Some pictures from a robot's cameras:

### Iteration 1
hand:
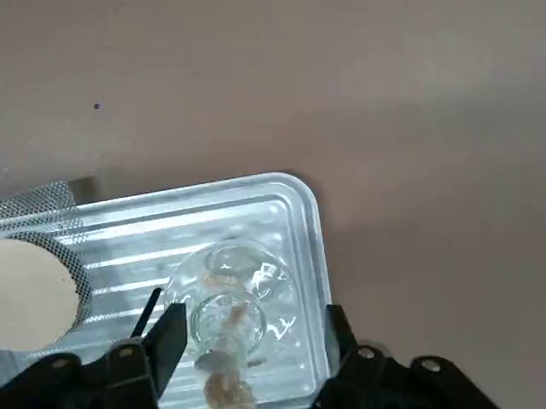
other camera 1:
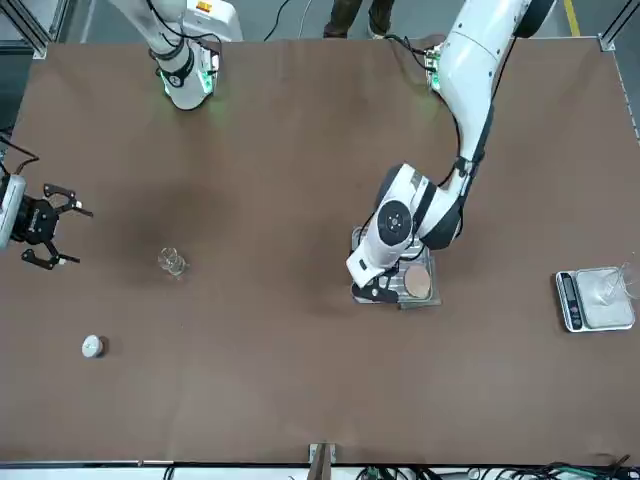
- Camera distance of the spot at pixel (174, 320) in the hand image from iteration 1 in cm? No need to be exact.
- About 13 centimeters from the camera.

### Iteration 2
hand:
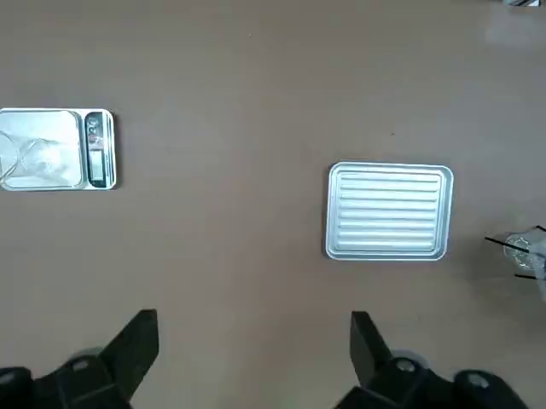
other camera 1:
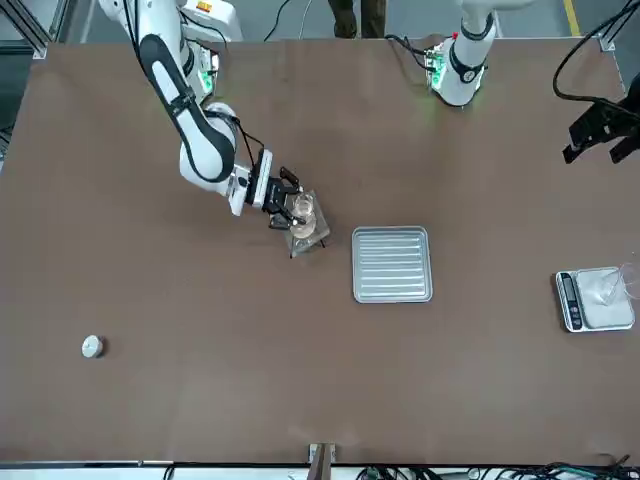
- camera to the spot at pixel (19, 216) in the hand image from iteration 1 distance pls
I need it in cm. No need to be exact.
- Somewhere near 21 centimeters.
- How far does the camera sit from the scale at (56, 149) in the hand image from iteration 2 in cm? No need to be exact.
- Around 60 centimeters.
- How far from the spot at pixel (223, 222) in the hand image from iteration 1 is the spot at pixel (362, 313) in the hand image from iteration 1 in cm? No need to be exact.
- That's roughly 12 centimeters.
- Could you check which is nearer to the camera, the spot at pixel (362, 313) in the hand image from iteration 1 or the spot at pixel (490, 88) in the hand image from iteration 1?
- The spot at pixel (490, 88) in the hand image from iteration 1 is in front.
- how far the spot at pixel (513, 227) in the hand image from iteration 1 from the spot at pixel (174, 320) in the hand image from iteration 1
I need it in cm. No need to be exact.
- I get 24 centimeters.
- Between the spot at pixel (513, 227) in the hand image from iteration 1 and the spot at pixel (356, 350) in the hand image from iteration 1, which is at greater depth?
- Looks like the spot at pixel (513, 227) in the hand image from iteration 1.
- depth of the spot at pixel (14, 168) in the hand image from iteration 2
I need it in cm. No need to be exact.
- Around 58 centimeters.
